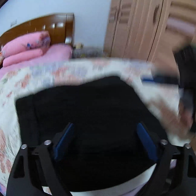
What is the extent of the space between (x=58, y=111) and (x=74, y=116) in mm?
38

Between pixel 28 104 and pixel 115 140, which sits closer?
pixel 115 140

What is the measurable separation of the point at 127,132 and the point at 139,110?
7.1 cm

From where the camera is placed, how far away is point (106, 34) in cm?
138.3

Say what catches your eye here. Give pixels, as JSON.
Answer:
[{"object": "wooden headboard", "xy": [46, 25]}, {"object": "wooden wardrobe", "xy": [151, 22]}, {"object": "floral quilt", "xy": [8, 120]}]

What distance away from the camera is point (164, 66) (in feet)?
1.65

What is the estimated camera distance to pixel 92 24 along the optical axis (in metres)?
1.26

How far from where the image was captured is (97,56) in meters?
1.34

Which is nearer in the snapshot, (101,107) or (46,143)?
(46,143)

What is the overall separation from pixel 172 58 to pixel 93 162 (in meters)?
0.68

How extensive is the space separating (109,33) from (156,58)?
41.74 inches

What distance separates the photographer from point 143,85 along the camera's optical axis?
14.51 inches

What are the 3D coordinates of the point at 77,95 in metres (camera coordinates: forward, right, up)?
(0.225, -0.049, 0.005)

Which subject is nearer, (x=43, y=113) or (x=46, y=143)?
(x=46, y=143)

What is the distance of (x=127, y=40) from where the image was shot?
2.844ft

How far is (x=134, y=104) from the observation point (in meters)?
0.22

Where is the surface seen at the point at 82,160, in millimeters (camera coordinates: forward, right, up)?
(122, -27, -97)
